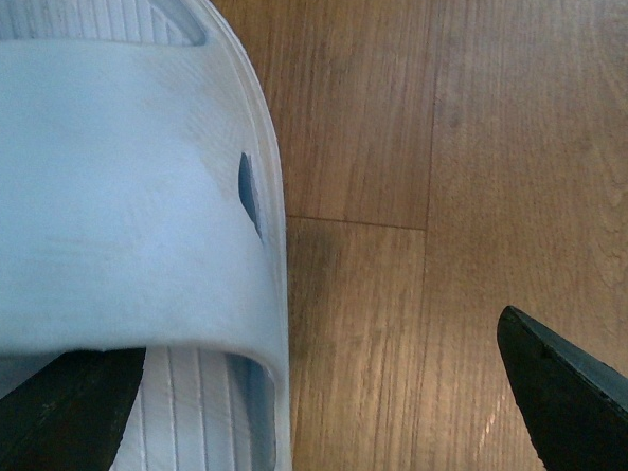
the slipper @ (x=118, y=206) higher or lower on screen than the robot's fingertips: higher
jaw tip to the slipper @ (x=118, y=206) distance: 0.05 metres
